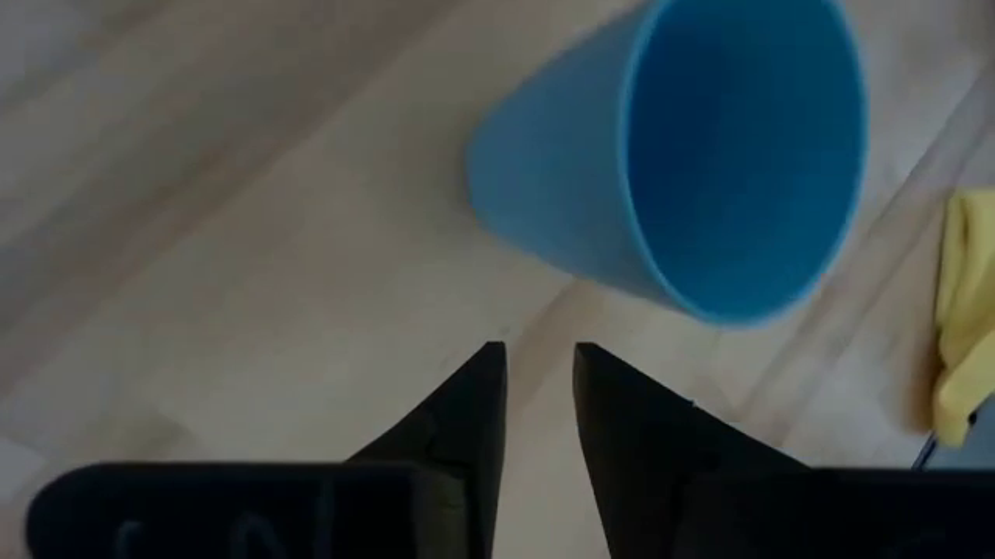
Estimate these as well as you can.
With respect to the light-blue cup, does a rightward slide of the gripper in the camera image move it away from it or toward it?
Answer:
toward it
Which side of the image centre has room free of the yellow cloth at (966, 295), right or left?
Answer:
left
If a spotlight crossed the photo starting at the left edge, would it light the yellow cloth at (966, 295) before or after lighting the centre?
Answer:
after
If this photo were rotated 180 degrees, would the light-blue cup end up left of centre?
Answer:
yes
